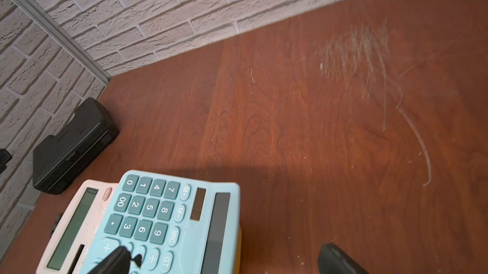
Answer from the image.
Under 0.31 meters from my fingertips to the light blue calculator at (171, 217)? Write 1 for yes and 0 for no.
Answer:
1
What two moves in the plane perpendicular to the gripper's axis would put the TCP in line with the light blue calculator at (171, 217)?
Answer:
0.059 meters to the left, 0.067 meters down
